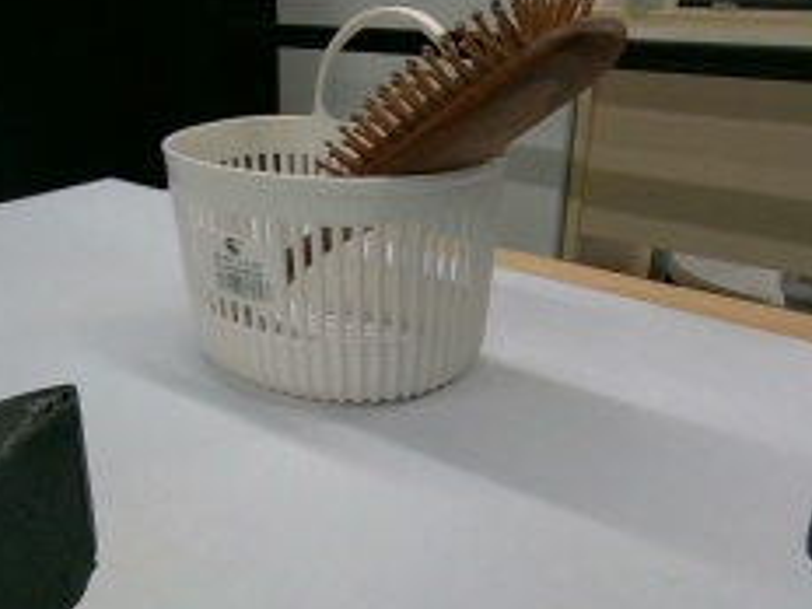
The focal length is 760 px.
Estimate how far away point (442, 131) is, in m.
0.267
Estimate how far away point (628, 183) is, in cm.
147.1
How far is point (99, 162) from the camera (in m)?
1.591
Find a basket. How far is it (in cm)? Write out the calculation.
Position in the image: (337, 264)
Edges: (181, 239), (502, 184)
Span in pixels = √((502 - 181)² + (239 - 184)²) = 326 px
Actual span ≈ 14.0 cm
Depth = focal length · actual span / span in pixels = 760 · 14.0 / 326 = 32.6 cm
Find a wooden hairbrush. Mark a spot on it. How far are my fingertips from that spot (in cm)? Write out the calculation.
Where the fingertips would meet: pixel (439, 408), depth ≈ 11.2 cm
Wooden hairbrush: pixel (498, 75), depth ≈ 25.0 cm
Forward = object depth - fingertip depth = 25.0 - 11.2 = 13.8 cm
Right of the fingertips ≈ 3.0 cm
Down from the fingertips ≈ -10.1 cm
Distance = √(forward² + right² + down²) = √(13.8² + 3.0² + (-10.1)²) = 17.4 cm
